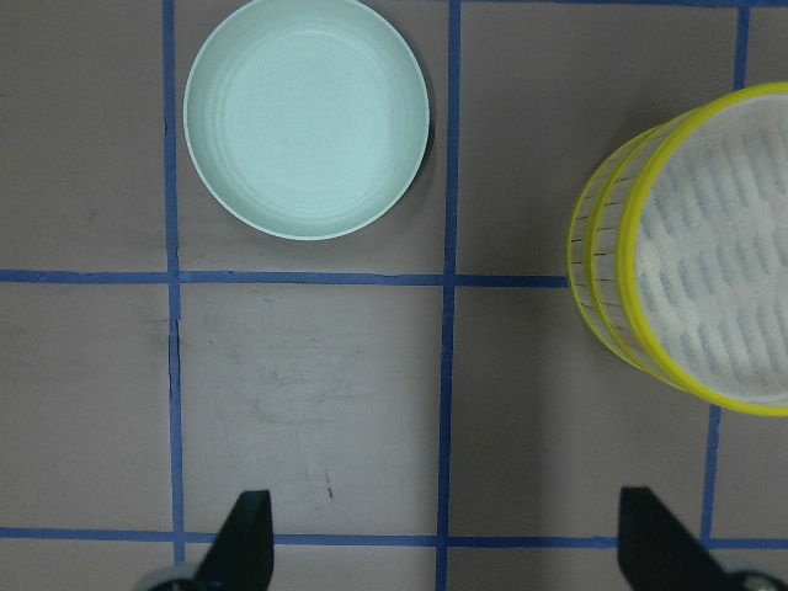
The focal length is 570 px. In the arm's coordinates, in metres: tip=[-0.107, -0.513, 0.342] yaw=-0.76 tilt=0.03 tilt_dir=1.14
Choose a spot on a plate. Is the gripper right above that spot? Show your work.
Plate: pixel (308, 101)
Going straight down, the gripper lands at: (415, 330)
Gap right in the picture ~ -0.088 m
Gap up in the picture ~ 0.199 m
Picture right, in the arm's axes = (cos(yaw), sin(yaw)) = (cos(-0.76), sin(-0.76)) = (0.725, -0.689)
Picture up, in the arm's axes = (-sin(yaw), cos(yaw)) = (0.689, 0.725)
Move = gap right * picture right + gap up * picture up = -0.088 * (0.725, -0.689) + 0.199 * (0.689, 0.725) = (0.073, 0.205) m
Target = tip + move = (-0.107, -0.513) + (0.073, 0.205) = (-0.034, -0.308) m
Length of the move = sqrt(0.073**2 + 0.205**2) = 0.218 m
Lined up (within 0.02 m)? 0.218 >= 0.02, so no
